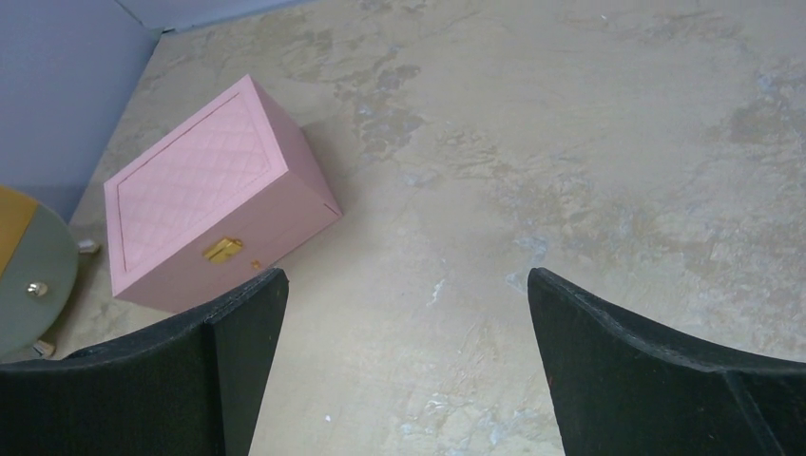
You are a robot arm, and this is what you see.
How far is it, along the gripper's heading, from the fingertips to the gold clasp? 17 cm.
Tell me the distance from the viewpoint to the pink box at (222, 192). 42 cm.
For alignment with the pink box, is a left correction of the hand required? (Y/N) Y.
